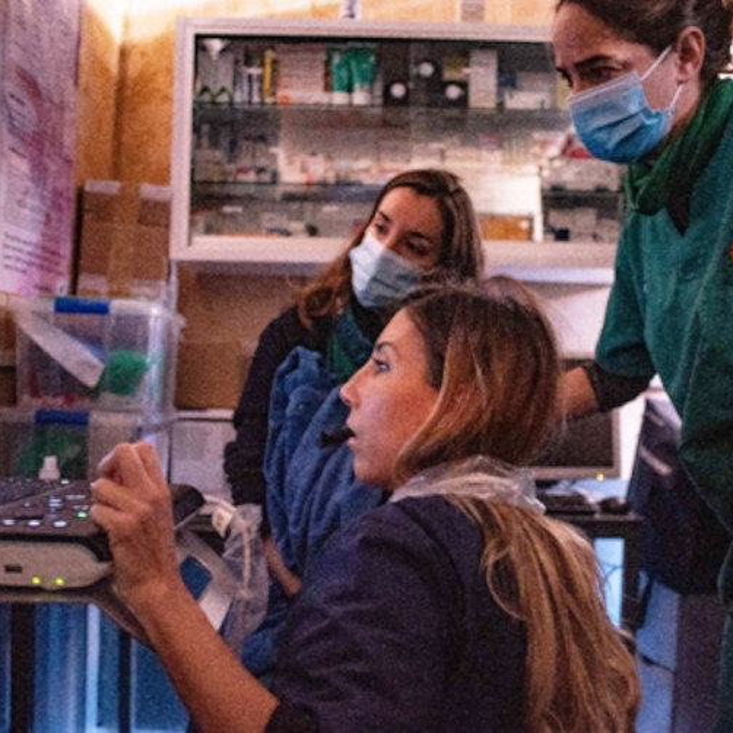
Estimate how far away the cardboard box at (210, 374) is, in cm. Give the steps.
Endpoints: (176, 373), (247, 373)
Real span ≈ 20.6 cm
Span in pixels = 247 − 176 = 71 px
Focal length ≈ 810 px
Distance = focal length × real span ÷ span in pixels = 810 × 20.6 ÷ 71 = 235.0 cm
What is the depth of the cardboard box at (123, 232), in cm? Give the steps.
Endpoints: (119, 181), (120, 297)
Real span ≈ 31.2 cm
Span in pixels = √((120 − 119)² + (297 − 181)²) = 116 px
Distance = focal length × real span ÷ span in pixels = 810 × 31.2 ÷ 116 = 217.9 cm
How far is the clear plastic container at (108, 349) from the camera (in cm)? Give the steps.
Endpoints: (16, 355), (176, 355)
Real span ≈ 35.2 cm
Span in pixels = 176 − 16 = 160 px
Distance = focal length × real span ÷ span in pixels = 810 × 35.2 ÷ 160 = 178.2 cm
